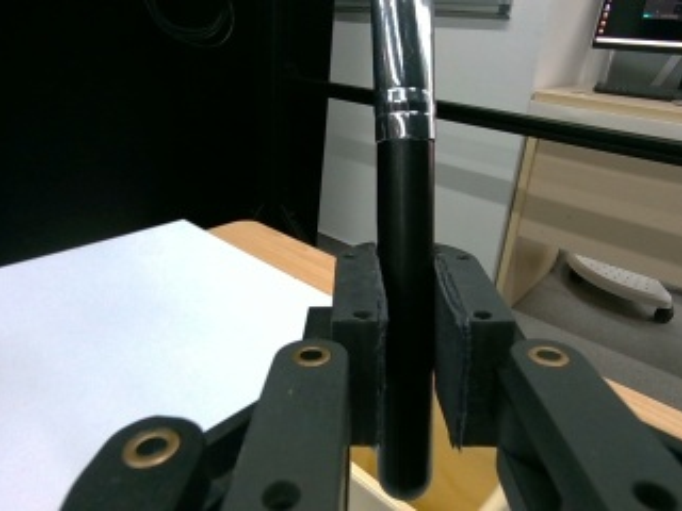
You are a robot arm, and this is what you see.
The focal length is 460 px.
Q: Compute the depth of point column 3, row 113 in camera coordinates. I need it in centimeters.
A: 108.8 cm
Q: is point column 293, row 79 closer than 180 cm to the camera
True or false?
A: true
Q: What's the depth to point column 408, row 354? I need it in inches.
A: 3.4 in
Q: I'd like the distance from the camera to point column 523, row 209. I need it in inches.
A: 53.2 in
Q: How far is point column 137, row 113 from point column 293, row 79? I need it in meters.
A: 0.447 m
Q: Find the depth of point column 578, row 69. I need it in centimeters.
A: 141.2 cm
